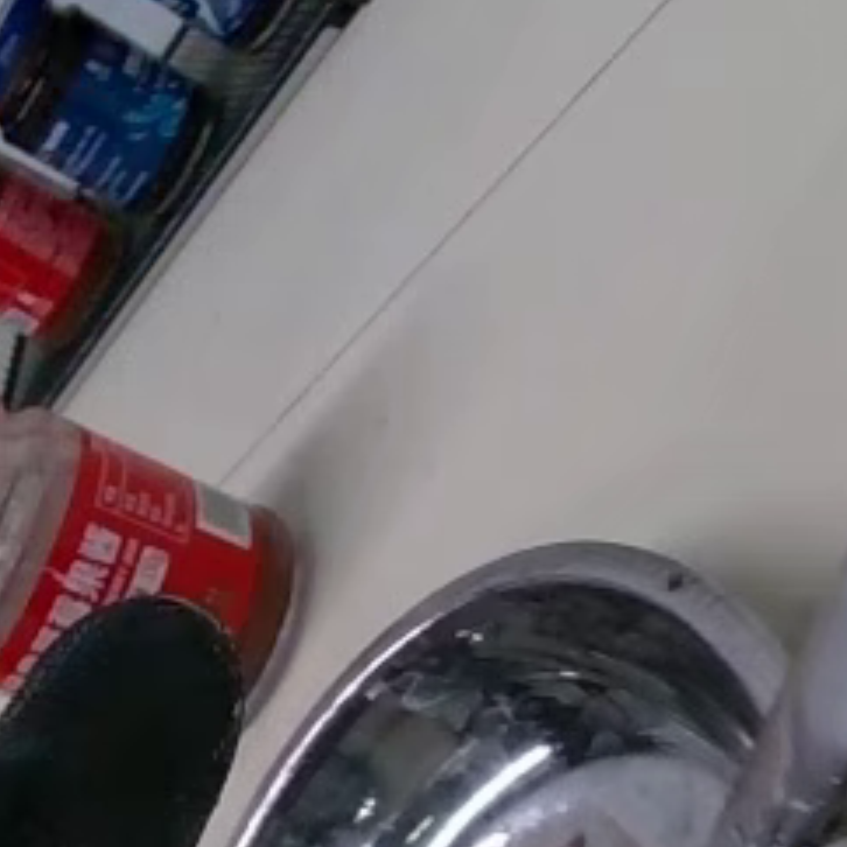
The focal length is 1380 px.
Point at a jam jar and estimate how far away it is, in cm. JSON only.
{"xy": [78, 99], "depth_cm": 49.8}
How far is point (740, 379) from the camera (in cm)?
20.2
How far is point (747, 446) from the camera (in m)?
0.196
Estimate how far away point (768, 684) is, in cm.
13.6
